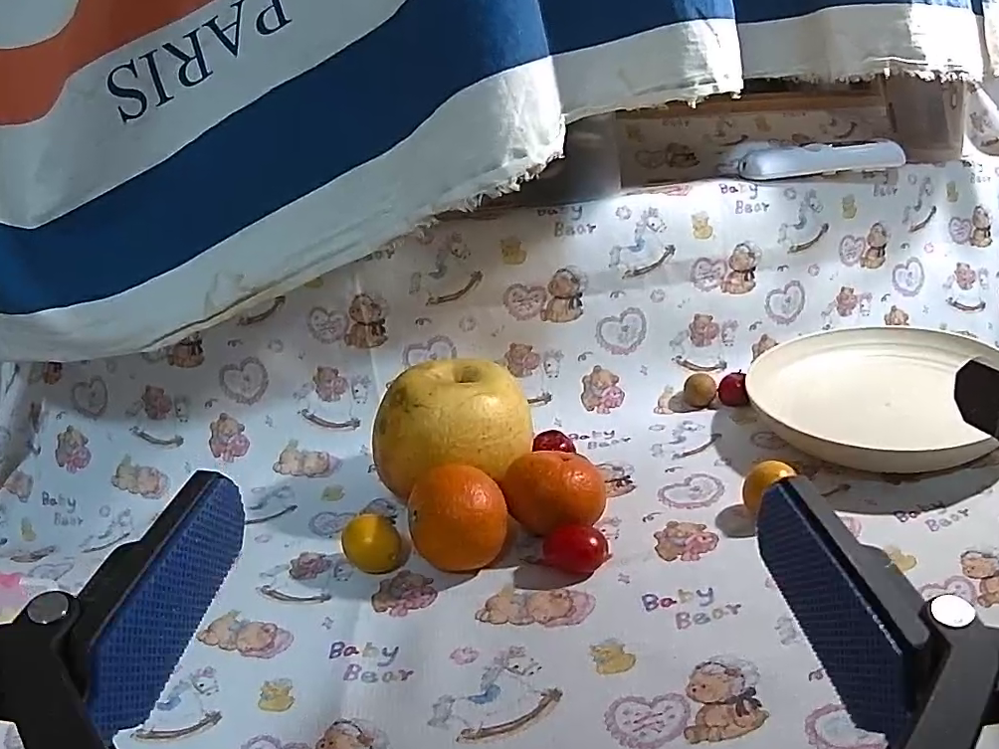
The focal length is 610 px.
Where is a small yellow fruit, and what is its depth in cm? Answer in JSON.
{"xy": [374, 545], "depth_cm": 26.5}
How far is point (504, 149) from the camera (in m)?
0.276
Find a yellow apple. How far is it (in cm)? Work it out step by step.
Location: (446, 410)
Edges: (372, 442), (526, 402)
Size in pixels = sqrt((526 - 372)**2 + (442 - 402)**2) = 159 px
Actual size ~ 8.4 cm
Distance from the camera = focal length * actual size / size in pixels = 610 * 8.4 / 159 = 32.2 cm
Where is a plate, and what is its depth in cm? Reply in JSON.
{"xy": [860, 397], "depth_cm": 34.5}
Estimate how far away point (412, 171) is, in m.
0.304
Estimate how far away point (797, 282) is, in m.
0.422
